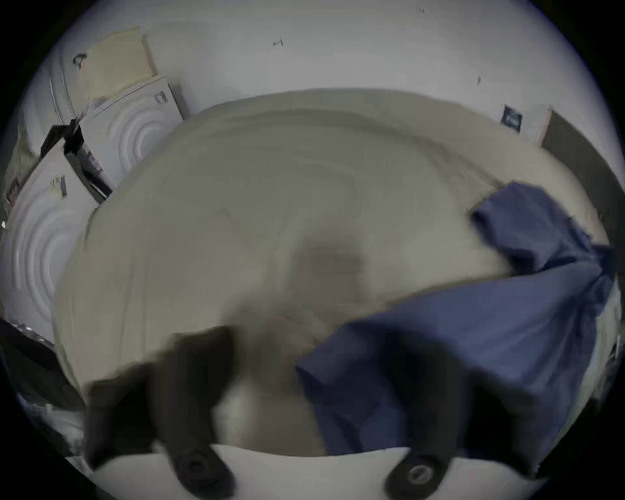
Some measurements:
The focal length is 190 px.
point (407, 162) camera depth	165 mm
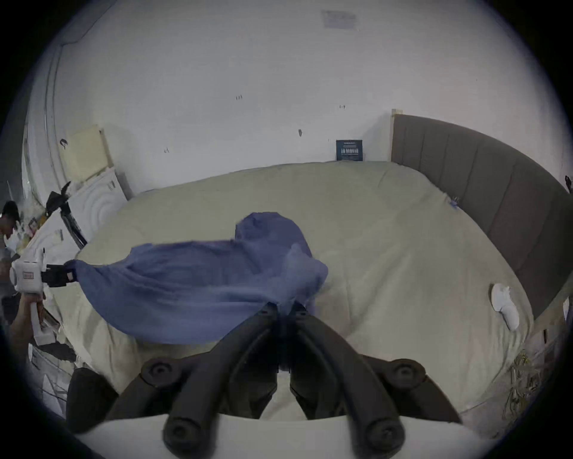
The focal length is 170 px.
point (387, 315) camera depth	232 mm
